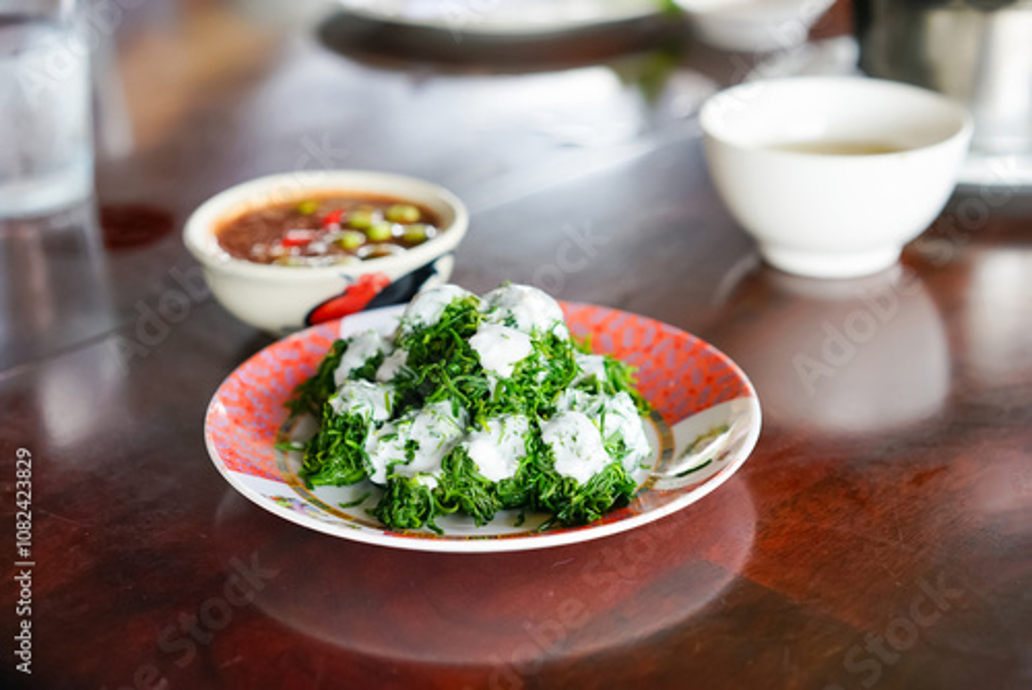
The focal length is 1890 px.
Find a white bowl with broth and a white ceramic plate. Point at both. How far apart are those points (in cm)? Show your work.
White bowl with broth: at (834, 168), depth ≈ 86.6 cm
White ceramic plate: at (651, 346), depth ≈ 79.8 cm
Gap across the image ≈ 12.1 cm
Depth gap = 86.6 − 79.8 = 6.8 cm
Straight-line distance = √(gap across the image² + depth gap²) = √(12.1² + 6.8²) = 13.9 cm
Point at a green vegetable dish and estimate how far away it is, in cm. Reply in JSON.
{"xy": [475, 414], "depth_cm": 70.2}
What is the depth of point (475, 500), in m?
0.69
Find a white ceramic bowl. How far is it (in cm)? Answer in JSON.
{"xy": [320, 284], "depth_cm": 81.2}
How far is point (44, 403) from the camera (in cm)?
80.6
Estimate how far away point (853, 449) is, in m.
0.76
